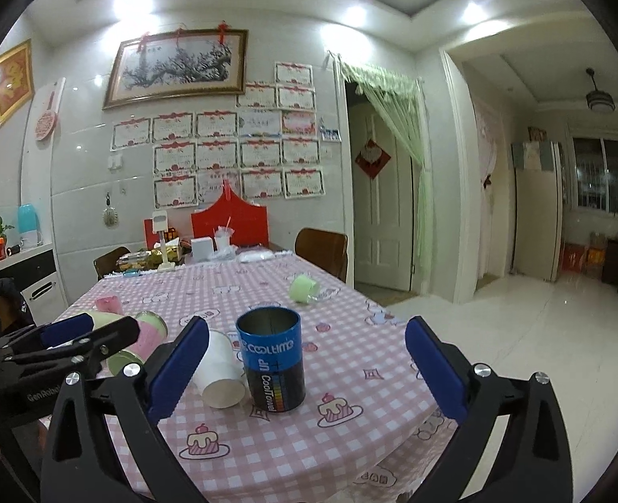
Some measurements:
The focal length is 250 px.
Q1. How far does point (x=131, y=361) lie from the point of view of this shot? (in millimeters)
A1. 233

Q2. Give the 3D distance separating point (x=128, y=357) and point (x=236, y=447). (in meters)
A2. 0.177

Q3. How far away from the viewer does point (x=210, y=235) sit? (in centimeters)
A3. 120.8

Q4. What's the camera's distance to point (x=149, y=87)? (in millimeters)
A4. 1036

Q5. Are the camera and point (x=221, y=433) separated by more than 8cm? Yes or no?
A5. yes

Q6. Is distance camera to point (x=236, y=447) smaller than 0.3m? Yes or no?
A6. yes

